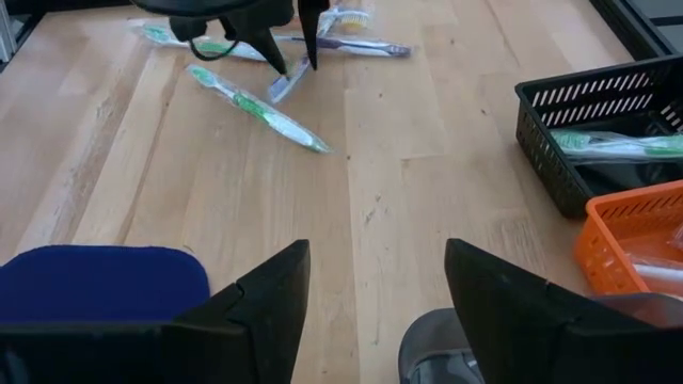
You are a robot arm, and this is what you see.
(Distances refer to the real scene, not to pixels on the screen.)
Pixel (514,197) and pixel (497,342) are 22.7 centimetres apart.
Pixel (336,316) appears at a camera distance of 23.8 centimetres.
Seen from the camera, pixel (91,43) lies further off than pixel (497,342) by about 36.3 centimetres.
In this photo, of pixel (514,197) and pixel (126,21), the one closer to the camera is pixel (514,197).
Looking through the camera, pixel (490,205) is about 27.5 centimetres away.
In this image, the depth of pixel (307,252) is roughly 9.9 centimetres.
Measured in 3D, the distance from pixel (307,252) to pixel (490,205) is 21.7 centimetres.
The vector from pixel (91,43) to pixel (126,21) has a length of 5.4 centimetres.
